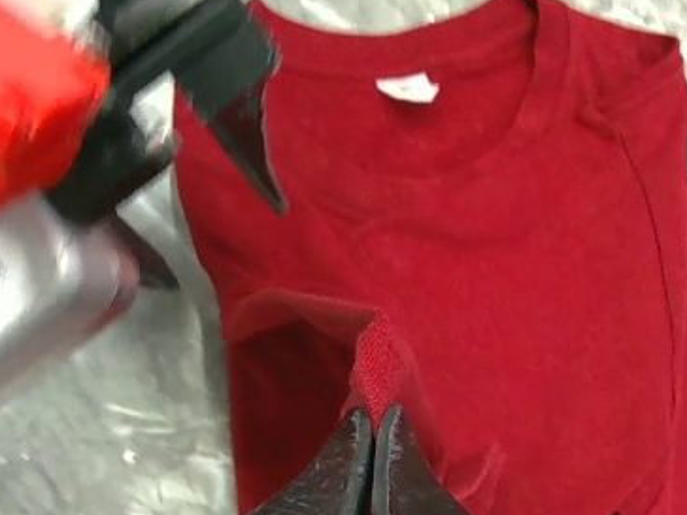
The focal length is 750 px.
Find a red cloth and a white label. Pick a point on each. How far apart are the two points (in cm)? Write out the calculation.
Red cloth: at (484, 263), depth ~ 36.5 cm
White label: at (416, 89), depth ~ 36.7 cm
Offset in the image plane ~ 9.2 cm
Depth offset = 36.7 - 36.5 = 0.2 cm
Straight-line distance = sqrt(offset in the image plane**2 + depth offset**2) = sqrt(9.2**2 + 0.2**2) = 9.2 cm
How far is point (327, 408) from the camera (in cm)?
32.8
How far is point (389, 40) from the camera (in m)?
0.368
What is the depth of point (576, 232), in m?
0.376
